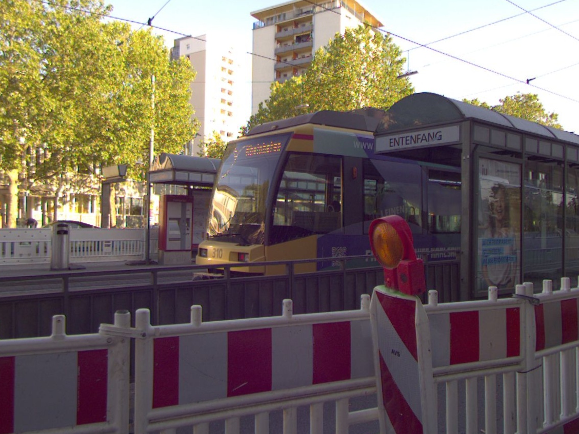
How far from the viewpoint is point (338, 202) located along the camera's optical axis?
839cm

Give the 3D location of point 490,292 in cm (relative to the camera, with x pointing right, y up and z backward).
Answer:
(275, -101, -717)

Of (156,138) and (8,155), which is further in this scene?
(156,138)

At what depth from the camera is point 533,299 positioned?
865cm

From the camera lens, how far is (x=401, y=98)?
7578 mm

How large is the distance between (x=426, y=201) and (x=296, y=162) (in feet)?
9.00

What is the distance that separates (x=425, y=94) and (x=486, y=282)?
2.64 m

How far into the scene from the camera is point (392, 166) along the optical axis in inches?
363

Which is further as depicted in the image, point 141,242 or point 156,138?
point 156,138

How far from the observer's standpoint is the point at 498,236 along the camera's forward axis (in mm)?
7325

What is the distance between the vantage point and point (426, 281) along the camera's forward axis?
248 inches

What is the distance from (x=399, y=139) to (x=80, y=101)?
32104 mm

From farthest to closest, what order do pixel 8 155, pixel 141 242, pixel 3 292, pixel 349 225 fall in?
1. pixel 8 155
2. pixel 141 242
3. pixel 3 292
4. pixel 349 225

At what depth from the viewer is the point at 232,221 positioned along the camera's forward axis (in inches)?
377

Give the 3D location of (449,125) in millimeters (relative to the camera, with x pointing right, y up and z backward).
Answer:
(2154, 1184, -6959)

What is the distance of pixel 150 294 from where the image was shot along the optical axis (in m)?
9.35

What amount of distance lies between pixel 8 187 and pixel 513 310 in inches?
1335

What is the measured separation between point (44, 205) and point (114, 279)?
132ft

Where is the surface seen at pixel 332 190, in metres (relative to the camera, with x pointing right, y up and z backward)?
(0.69, 0.42, -8.38)

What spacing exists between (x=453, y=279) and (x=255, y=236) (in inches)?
114

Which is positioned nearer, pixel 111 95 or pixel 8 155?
pixel 8 155

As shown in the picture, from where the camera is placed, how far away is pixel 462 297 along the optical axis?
6.76 metres

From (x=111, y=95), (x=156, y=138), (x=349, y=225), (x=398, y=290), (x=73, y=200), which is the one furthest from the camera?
(x=73, y=200)
